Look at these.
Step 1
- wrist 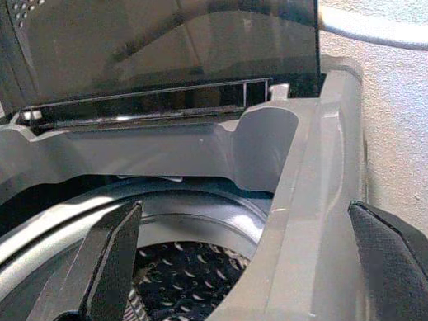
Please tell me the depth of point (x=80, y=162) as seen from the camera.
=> Approximately 0.446 m.
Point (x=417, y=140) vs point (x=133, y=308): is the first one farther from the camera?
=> no
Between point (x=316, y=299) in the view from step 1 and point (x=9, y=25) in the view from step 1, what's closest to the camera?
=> Point (x=316, y=299) in the view from step 1 is nearer.
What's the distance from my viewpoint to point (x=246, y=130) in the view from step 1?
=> Maybe 0.289 m.
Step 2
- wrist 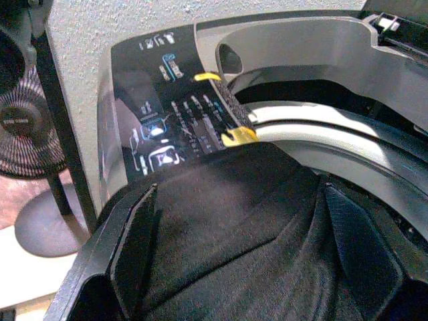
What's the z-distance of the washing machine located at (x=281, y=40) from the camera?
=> It's about 0.370 m away.
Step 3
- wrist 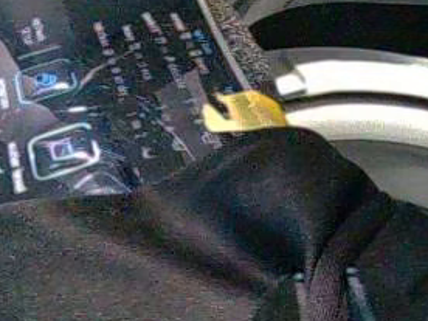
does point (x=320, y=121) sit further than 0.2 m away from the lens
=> yes
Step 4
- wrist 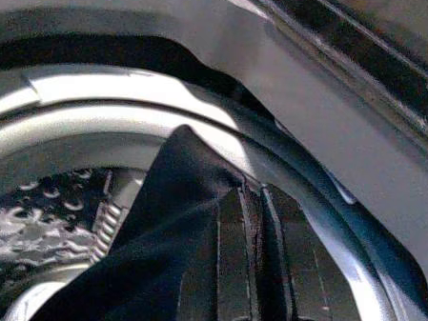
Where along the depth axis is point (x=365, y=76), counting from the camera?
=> That's 0.274 m.
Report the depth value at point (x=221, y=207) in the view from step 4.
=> Around 0.091 m.
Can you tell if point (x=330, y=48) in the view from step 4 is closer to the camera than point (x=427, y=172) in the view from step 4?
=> no
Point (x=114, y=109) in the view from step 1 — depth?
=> 0.397 m, roughly.
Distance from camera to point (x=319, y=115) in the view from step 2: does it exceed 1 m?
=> no
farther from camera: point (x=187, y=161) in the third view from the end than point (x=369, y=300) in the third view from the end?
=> yes
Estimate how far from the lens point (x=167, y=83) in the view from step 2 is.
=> Depth: 0.238 m.
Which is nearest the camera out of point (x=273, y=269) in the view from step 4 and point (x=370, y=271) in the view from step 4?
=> It's point (x=273, y=269) in the view from step 4.
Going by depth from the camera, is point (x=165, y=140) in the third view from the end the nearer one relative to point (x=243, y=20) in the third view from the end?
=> yes
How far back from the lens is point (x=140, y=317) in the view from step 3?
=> Somewhere near 0.118 m.
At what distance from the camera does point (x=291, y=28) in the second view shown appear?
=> Point (x=291, y=28) in the second view shown sits about 0.369 m away.
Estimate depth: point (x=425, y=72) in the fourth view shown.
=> About 0.254 m from the camera.
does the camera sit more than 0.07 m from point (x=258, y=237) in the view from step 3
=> yes
